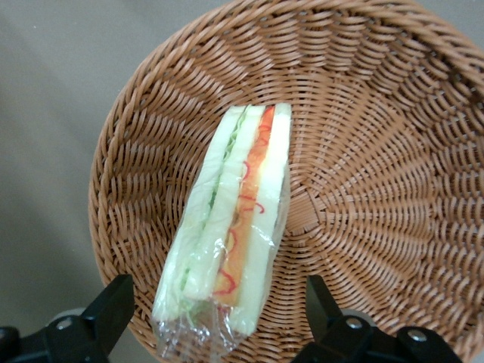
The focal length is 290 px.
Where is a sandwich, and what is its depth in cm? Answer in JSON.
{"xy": [234, 219], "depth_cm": 14.9}
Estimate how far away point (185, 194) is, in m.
0.24
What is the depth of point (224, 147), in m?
0.18
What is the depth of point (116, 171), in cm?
20.6
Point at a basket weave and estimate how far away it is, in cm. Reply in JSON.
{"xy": [378, 151], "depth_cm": 21.9}
